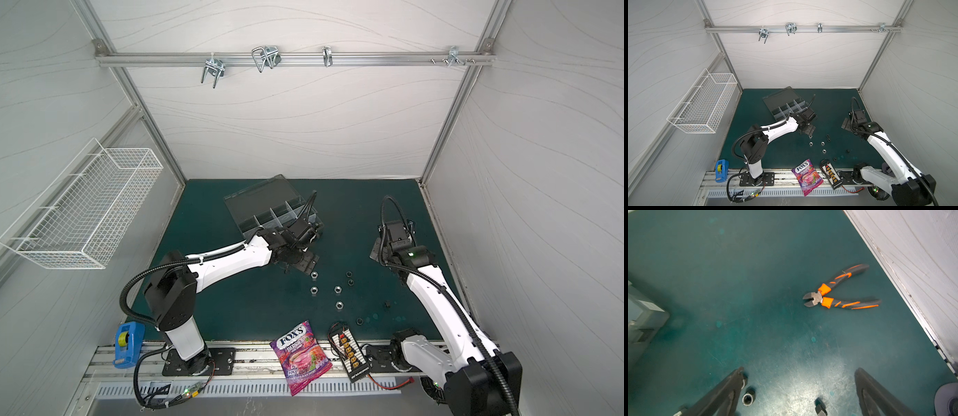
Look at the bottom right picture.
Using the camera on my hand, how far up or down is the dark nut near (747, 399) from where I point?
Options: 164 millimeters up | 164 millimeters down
164 millimeters down
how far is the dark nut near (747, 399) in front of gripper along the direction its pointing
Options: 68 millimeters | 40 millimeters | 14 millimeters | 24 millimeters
68 millimeters
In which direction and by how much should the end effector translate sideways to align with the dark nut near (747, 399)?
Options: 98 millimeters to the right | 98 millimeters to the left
98 millimeters to the left
